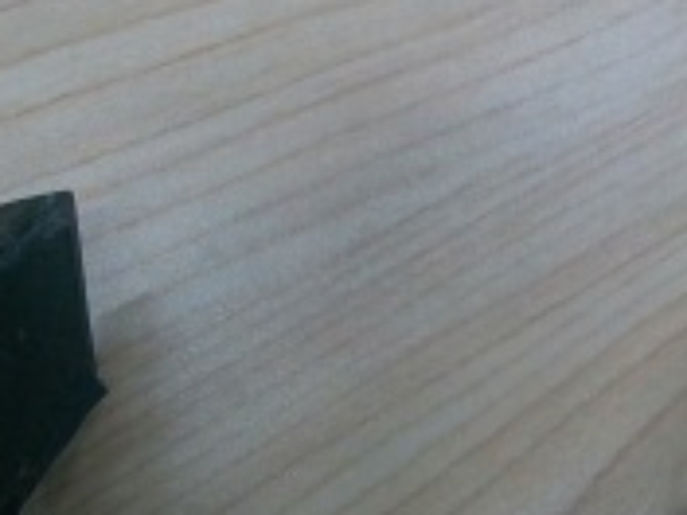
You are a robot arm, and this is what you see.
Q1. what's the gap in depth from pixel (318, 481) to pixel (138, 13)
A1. 2.5 centimeters

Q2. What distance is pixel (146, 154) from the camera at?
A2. 11.2 centimeters

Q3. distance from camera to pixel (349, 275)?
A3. 10.5 centimeters

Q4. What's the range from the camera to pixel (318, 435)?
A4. 9.8 centimeters

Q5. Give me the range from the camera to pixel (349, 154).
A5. 11.1 centimeters

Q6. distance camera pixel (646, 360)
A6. 10.0 centimeters

